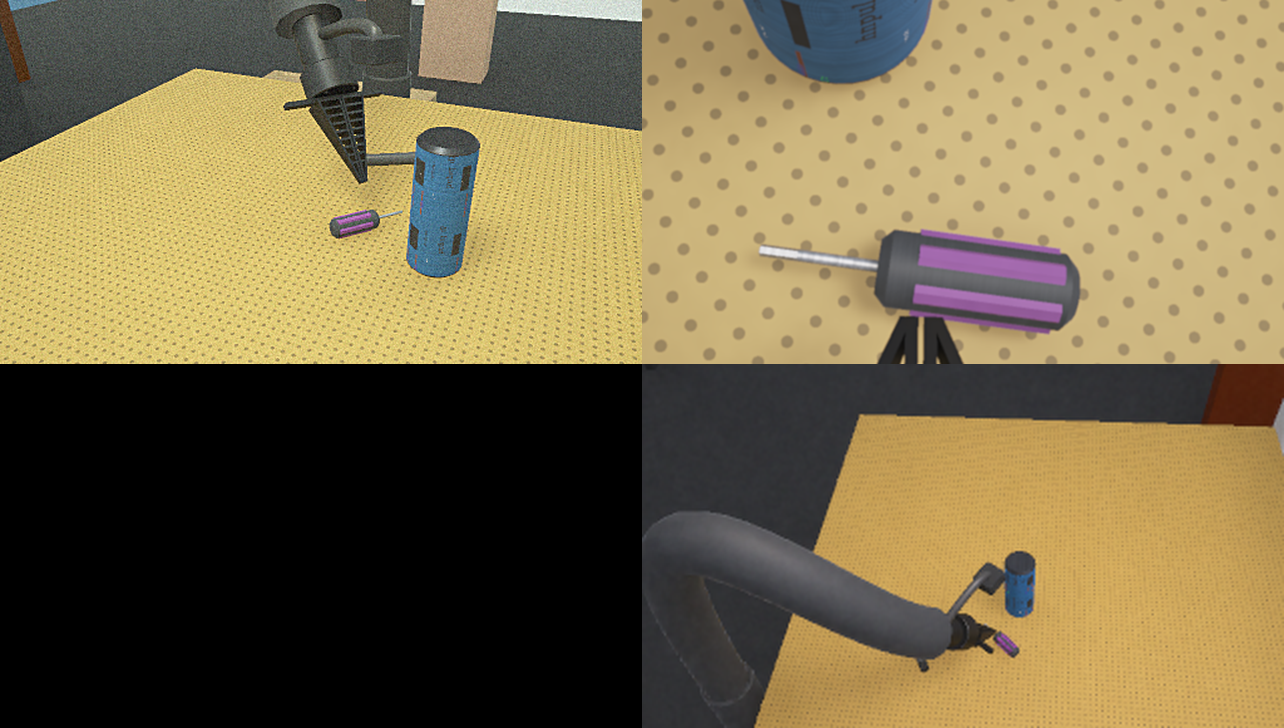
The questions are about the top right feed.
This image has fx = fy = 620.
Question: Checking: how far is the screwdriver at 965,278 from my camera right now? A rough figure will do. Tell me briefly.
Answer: 15 cm.

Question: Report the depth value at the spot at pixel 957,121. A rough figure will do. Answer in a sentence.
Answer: The depth is 18 cm.

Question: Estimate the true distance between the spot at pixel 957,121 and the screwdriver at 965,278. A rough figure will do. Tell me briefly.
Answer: 5 cm or so.

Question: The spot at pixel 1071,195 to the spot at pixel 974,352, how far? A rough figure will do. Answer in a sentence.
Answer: It's about 5 cm.

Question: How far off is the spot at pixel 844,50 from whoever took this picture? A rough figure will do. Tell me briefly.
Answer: Estimated at 15 cm.

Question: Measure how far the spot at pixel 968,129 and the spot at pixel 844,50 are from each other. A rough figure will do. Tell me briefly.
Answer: 5 cm

